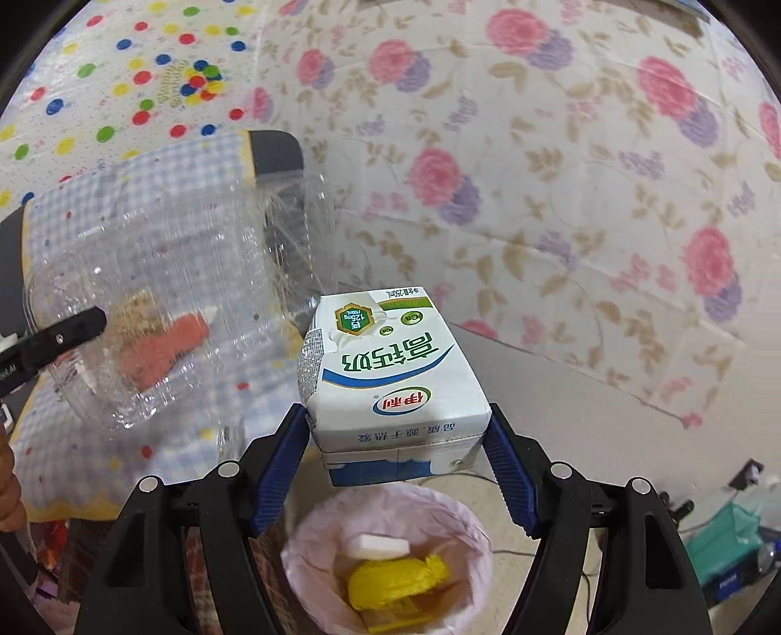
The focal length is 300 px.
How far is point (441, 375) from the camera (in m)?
0.119
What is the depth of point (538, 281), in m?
0.457
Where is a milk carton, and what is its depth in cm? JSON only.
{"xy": [390, 370], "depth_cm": 12.6}
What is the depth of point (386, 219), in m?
0.585
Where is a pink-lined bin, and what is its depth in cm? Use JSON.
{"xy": [390, 561], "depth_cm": 43.8}
